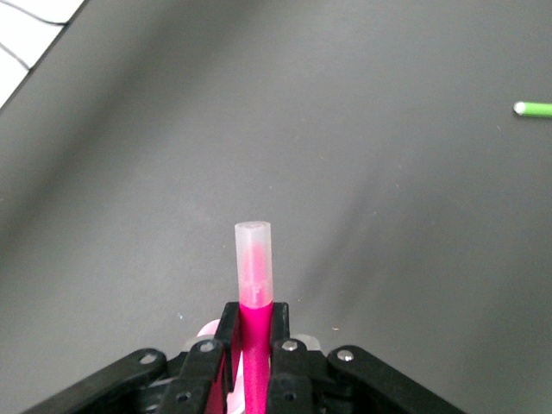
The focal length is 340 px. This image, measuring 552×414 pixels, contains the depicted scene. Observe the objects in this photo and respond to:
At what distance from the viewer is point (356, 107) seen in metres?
0.479

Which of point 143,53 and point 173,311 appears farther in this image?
point 143,53

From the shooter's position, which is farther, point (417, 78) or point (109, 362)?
point (417, 78)

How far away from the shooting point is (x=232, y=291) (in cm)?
45.2

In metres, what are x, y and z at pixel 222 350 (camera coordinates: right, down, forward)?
(-0.020, 0.050, 0.118)

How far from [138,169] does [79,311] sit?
8.12 inches

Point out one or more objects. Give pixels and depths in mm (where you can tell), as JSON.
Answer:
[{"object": "pink cup", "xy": [209, 329]}, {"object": "marker", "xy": [254, 285], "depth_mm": 145}]

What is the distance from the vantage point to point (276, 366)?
10.7cm

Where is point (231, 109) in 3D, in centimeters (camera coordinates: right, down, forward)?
(-6.7, -14.4, 47.3)

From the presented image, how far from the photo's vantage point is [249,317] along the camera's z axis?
148 millimetres

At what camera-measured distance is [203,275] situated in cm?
45.2

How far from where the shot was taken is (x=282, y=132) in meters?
0.473

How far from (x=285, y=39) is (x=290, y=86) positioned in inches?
2.85

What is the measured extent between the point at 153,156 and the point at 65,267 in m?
0.190

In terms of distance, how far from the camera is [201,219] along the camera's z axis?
0.459 meters

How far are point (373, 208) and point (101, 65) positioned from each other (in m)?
0.437

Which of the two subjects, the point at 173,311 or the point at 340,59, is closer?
the point at 173,311

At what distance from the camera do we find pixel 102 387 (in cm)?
9.6
